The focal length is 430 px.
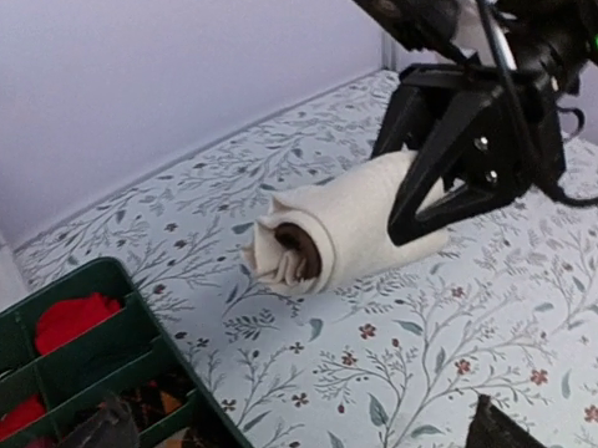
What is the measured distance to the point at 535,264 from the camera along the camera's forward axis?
1.385 feet

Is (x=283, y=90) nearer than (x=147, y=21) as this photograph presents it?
No

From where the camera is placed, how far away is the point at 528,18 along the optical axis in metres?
0.211

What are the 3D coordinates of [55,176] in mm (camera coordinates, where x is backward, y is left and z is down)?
(-552, 358, -69)

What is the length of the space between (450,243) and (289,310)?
0.198 metres

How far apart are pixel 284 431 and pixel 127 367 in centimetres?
13.6

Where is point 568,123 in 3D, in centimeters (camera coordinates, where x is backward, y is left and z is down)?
(-65.4, -49.3, -18.1)

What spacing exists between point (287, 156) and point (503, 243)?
0.343 m

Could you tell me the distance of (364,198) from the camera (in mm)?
179

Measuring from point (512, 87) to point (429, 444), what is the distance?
267 mm

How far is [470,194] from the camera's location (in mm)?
205

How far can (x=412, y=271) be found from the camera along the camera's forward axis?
1.437ft

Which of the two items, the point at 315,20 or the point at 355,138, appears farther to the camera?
the point at 315,20

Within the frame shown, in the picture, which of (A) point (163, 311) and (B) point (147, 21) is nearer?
(A) point (163, 311)

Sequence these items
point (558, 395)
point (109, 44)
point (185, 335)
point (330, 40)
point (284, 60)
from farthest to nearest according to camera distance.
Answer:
point (330, 40), point (284, 60), point (109, 44), point (185, 335), point (558, 395)

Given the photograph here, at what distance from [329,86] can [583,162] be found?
517 mm

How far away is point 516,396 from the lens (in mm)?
313

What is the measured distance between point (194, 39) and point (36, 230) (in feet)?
1.262

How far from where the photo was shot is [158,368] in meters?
0.315

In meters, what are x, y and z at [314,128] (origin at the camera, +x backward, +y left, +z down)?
(-0.707, -0.026, -0.161)

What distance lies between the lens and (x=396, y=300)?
1.354 feet

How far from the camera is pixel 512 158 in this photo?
19.3 cm

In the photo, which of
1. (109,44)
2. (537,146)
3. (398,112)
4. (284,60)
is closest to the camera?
(537,146)
